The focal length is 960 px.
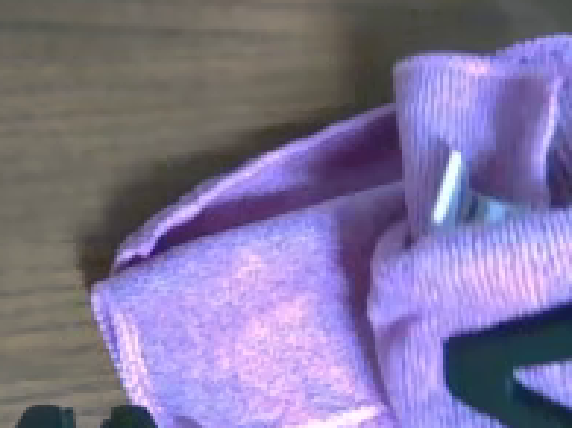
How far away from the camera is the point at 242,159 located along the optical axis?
293 mm

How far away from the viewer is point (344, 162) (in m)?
0.288

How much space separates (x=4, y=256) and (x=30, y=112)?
0.139 feet

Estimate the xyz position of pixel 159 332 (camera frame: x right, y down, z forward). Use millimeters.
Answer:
(-34, 31, 256)

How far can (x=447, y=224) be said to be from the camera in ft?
0.778

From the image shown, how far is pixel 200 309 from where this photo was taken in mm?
258

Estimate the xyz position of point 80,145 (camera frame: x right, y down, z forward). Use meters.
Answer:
(-0.060, -0.020, 0.272)

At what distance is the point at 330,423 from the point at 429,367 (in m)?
0.038

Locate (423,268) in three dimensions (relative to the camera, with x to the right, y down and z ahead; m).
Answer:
(0.030, 0.012, 0.236)

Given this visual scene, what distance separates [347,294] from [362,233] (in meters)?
0.017

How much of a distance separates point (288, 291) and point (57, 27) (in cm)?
10.1

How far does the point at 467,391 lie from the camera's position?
0.235 metres

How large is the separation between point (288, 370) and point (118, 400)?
0.047 m

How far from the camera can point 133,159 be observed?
278 mm

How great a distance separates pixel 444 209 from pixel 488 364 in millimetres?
37

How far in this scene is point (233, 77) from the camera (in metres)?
0.296

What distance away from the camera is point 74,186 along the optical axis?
269mm

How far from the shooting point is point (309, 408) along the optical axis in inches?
10.45
